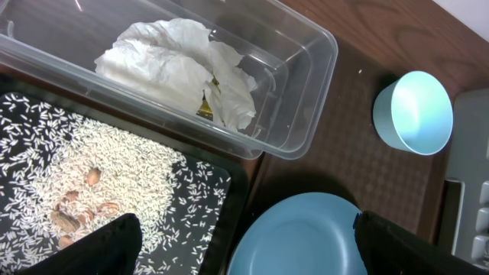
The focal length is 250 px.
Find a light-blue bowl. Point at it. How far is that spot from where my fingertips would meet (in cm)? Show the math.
Where the fingertips would meet: pixel (243, 225), depth ≈ 9.5 cm
Light-blue bowl: pixel (413, 113), depth ≈ 39.0 cm
Forward = object depth - fingertip depth = 39.0 - 9.5 = 29.5 cm
Right of the fingertips ≈ 26.7 cm
Down from the fingertips ≈ -7.3 cm
Straight-line distance = √(forward² + right² + down²) = √(29.5² + 26.7² + (-7.3)²) = 40.5 cm
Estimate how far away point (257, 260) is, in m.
0.297
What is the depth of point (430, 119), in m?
0.376
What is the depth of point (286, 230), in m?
0.311
